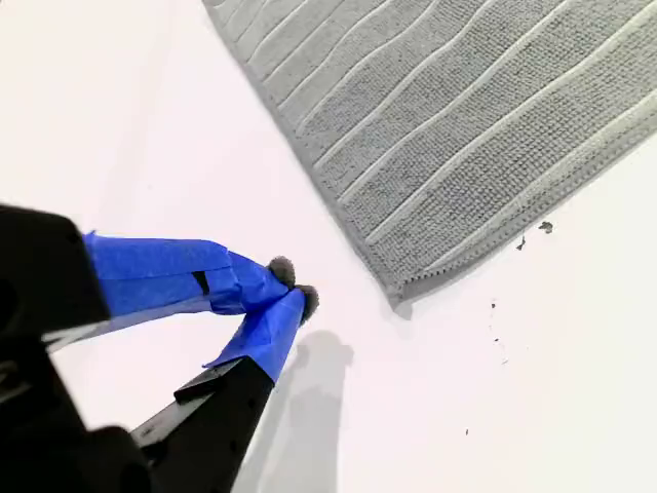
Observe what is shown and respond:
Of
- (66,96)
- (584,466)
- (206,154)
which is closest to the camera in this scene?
(584,466)

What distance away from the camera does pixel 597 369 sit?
119 millimetres

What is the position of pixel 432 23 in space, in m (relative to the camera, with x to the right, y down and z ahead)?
(0.039, -0.087, 0.183)

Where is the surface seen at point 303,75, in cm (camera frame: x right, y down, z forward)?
(-1.3, -7.9, 21.6)

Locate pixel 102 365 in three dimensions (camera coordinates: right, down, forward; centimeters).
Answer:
(-10.5, 5.4, 21.2)

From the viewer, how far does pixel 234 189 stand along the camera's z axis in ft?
0.706

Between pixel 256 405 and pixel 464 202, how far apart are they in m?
0.093

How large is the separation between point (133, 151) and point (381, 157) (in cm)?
17.2

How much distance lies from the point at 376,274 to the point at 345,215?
28 mm

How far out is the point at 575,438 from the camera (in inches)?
4.57

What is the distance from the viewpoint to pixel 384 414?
0.142 m

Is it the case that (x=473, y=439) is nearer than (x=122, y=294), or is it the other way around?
(x=122, y=294)

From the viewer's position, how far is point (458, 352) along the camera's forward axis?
0.137m

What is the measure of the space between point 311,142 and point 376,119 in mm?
31

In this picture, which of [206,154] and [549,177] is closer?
[549,177]

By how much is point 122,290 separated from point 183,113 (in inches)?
8.14

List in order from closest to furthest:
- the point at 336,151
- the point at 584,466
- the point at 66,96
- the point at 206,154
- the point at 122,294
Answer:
the point at 122,294 < the point at 584,466 < the point at 336,151 < the point at 206,154 < the point at 66,96

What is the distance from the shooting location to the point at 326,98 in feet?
0.659

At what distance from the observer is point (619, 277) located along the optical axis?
123mm

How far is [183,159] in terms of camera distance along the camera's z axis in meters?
0.246

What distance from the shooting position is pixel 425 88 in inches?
6.88

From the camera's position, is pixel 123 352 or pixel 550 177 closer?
pixel 550 177

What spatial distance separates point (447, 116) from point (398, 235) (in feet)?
0.153
